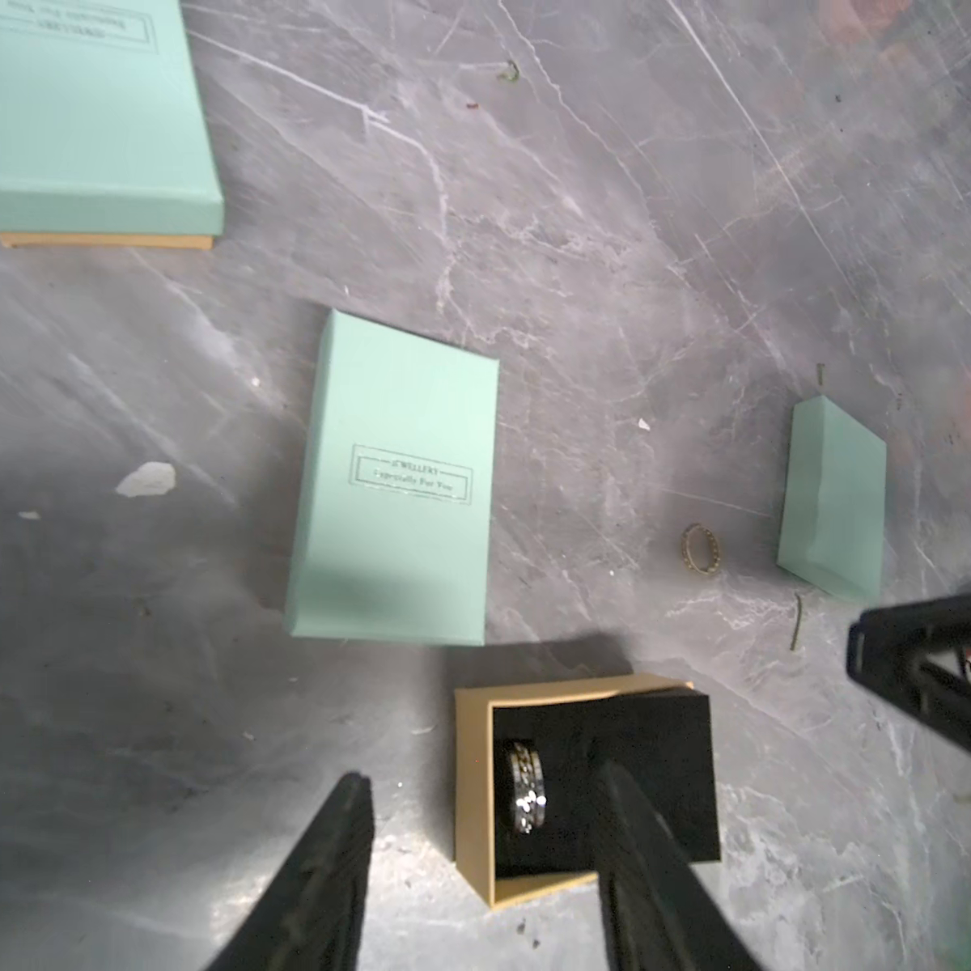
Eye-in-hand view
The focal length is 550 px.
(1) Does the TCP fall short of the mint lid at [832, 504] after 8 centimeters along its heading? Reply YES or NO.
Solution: YES.
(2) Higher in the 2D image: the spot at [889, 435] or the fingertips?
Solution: The spot at [889, 435].
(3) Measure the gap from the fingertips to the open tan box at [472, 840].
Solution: 7.2 centimeters.
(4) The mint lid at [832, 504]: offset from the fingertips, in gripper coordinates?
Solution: 15.5 centimeters to the right, then 3.1 centimeters down, then 15.7 centimeters forward.
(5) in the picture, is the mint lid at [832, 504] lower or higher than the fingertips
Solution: Higher.
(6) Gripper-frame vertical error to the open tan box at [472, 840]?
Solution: 6.4 centimeters down.
